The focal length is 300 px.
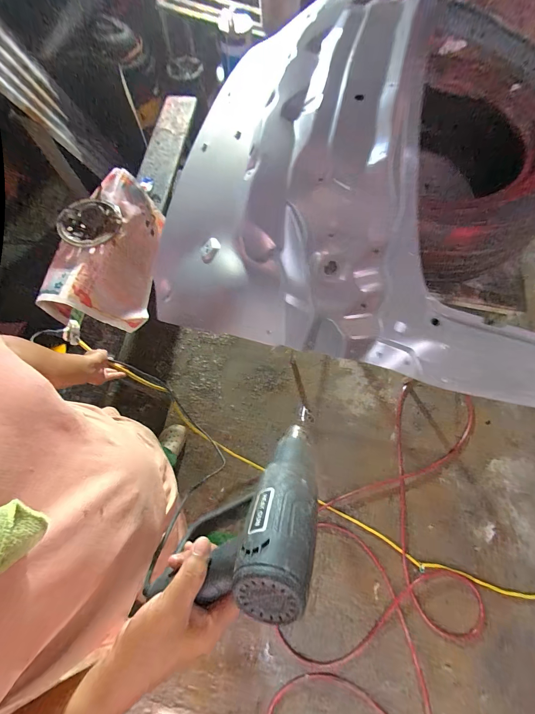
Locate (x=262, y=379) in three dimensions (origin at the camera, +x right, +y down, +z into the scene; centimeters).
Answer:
(-2.3, 11.1, 152.7)

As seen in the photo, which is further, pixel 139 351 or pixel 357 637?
pixel 139 351

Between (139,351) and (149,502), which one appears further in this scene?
(139,351)

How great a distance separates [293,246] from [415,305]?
0.267m

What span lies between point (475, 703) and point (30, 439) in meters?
1.672

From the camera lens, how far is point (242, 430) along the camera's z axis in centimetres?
143.6

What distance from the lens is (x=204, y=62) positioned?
189.5 cm

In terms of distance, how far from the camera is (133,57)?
70.73 inches

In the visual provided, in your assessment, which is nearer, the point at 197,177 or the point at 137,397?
the point at 197,177

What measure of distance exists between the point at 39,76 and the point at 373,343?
2113 mm

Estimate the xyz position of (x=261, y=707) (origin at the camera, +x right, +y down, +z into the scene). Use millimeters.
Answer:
(-21, 1248, 1077)

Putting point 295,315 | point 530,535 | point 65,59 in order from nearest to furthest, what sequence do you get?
1. point 295,315
2. point 530,535
3. point 65,59

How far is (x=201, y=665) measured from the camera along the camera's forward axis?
1116 millimetres

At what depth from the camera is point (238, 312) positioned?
63.9cm

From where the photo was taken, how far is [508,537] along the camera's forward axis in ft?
4.253

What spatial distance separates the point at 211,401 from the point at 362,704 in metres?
1.267

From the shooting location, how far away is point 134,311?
1.183 m

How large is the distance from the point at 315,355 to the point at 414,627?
1185 mm

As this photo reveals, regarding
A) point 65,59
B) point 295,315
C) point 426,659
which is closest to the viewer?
point 295,315

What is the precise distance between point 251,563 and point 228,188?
116.9cm

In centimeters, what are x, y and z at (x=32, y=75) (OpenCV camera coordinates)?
(-113.5, -135.8, 145.7)

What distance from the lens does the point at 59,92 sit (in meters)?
1.547

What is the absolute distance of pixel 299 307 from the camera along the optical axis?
0.623m
